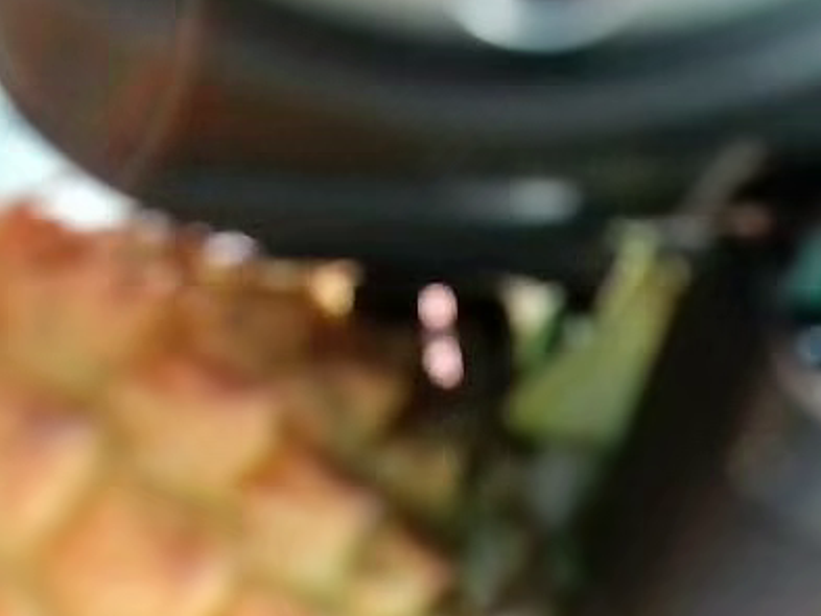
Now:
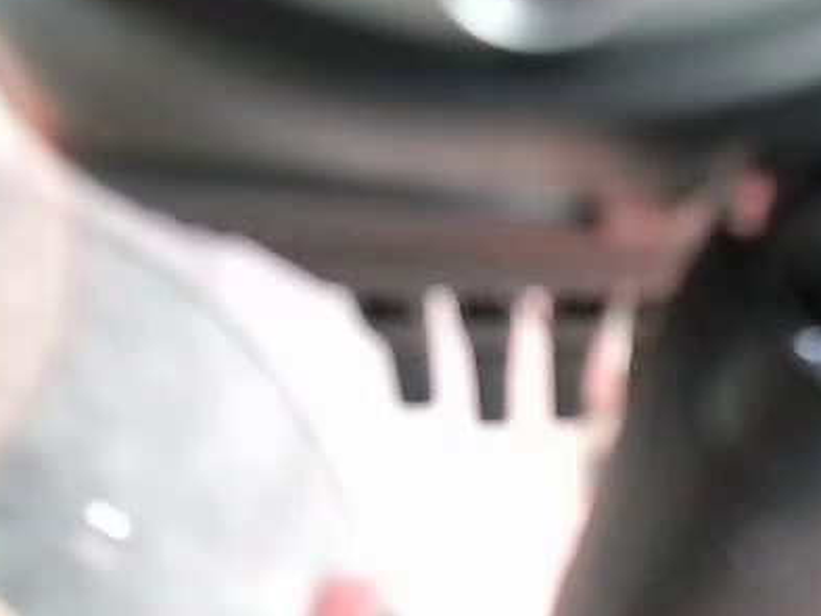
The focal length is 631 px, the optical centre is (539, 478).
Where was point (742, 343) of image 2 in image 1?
on the gripper
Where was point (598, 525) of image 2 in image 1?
moved
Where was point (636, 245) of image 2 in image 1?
moved
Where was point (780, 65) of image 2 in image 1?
on the gripper
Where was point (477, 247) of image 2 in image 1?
moved
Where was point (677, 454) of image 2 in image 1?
on the gripper
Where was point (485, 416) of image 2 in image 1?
moved
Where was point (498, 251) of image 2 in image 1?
moved
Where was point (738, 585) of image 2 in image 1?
on the gripper
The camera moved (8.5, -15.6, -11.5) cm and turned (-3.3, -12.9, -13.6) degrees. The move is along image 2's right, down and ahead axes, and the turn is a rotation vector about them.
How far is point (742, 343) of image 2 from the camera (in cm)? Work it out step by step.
Match in image 1: it moves with the camera, so can't triangulate
Depth by eye ~ 5.2 cm
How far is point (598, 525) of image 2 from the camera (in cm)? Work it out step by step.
Match in image 1: it moved, so can't triangulate
Depth by eye ~ 7.8 cm
